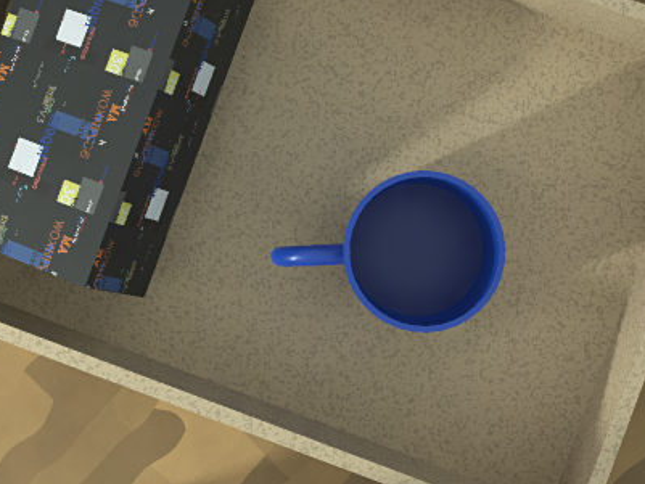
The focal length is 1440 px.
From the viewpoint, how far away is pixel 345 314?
76.9cm

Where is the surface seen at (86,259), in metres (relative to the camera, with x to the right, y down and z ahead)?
(-0.112, 0.008, 0.683)

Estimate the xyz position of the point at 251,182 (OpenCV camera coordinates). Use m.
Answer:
(-0.038, -0.032, 0.770)

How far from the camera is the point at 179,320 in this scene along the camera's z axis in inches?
30.35

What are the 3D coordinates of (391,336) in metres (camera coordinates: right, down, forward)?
(0.037, 0.050, 0.768)

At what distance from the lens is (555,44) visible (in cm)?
76.6

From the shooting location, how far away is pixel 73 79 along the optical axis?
696 mm

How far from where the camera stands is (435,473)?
0.737 metres

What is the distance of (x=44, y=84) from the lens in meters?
0.701

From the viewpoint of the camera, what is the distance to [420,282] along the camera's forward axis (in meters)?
0.764

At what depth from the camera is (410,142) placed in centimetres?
76.8

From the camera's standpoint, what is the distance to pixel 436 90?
767 millimetres
